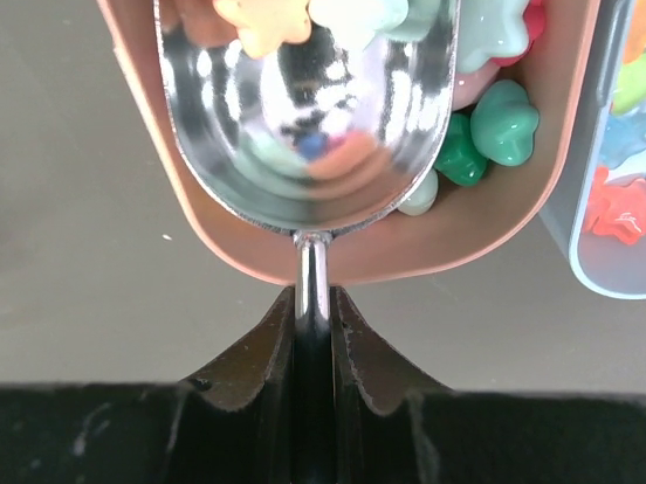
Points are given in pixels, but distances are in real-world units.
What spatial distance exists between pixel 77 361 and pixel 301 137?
0.20 m

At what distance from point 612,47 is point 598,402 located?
0.320ft

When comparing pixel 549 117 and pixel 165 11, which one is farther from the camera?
pixel 549 117

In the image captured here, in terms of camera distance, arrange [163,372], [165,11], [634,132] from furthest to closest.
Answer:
[163,372]
[634,132]
[165,11]

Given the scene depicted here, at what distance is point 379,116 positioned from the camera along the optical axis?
10.1cm

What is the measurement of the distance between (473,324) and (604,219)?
0.281 feet

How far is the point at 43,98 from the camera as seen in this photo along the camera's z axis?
0.470 ft

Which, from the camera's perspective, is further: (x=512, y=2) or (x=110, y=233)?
(x=110, y=233)

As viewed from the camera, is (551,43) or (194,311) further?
(194,311)

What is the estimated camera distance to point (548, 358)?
0.26m

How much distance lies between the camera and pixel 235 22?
9.0cm

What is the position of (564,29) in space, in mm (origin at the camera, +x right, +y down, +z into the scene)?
(55, -49, 103)

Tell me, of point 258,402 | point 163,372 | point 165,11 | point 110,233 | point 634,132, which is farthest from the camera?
point 163,372

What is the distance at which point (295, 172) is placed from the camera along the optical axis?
103 millimetres

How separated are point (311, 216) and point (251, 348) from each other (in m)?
0.03

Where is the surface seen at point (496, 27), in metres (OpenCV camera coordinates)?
(0.041, -0.051, 0.107)

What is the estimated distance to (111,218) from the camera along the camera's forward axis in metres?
0.18

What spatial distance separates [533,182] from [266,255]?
2.90 inches

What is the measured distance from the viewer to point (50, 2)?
0.411ft

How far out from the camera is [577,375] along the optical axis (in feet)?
0.90

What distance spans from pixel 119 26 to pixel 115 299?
0.491 ft

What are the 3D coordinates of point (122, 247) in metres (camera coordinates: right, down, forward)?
(-0.081, 0.002, 0.186)

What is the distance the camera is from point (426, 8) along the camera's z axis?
0.09 m
